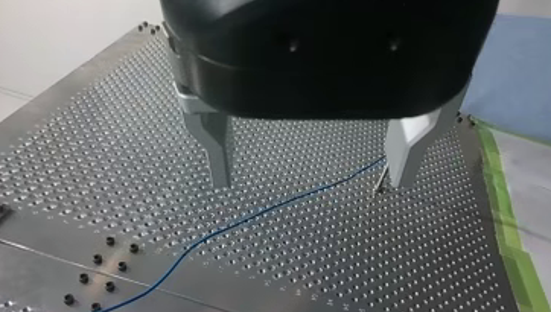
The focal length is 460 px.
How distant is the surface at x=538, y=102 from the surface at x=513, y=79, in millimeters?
92 millimeters.

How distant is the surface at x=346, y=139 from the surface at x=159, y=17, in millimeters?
1016 millimeters.

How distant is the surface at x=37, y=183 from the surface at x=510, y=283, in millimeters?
667 millimeters.

